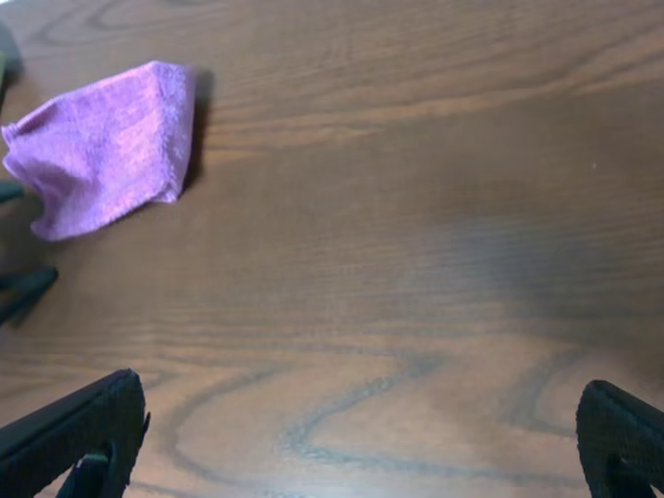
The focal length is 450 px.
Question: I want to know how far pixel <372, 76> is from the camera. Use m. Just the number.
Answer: 0.378

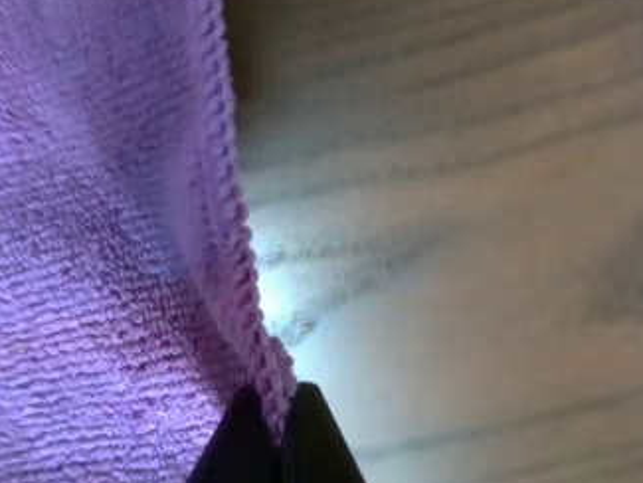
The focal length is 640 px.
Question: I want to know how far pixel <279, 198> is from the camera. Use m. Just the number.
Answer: 0.137

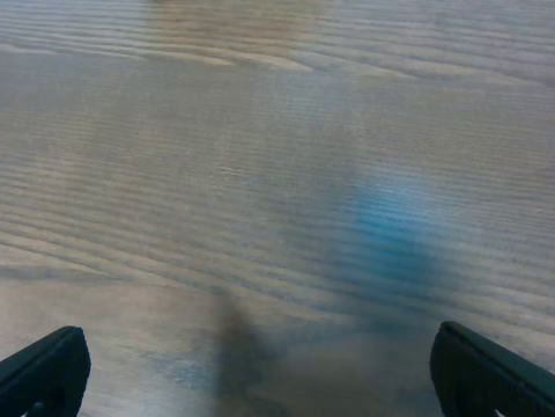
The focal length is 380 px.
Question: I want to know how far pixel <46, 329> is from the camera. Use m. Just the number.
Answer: 0.185

